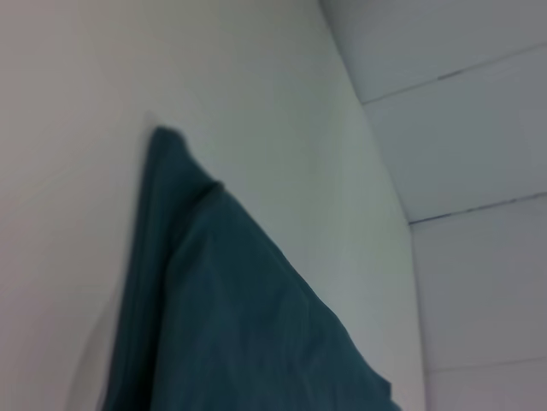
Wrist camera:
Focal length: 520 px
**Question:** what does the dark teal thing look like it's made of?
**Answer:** some kind of soft fabric

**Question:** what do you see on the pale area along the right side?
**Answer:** there are a few thin dark lines running across it.

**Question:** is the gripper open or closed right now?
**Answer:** can't tell, the gripper isn't visible in this photo.

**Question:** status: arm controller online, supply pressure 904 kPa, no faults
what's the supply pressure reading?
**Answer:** 904 kPa

**Question:** Using depth, how far is the surface at 460,148 from the spot near 249,318? Tell me briefly.
**Answer:** ~85.6 centimetres

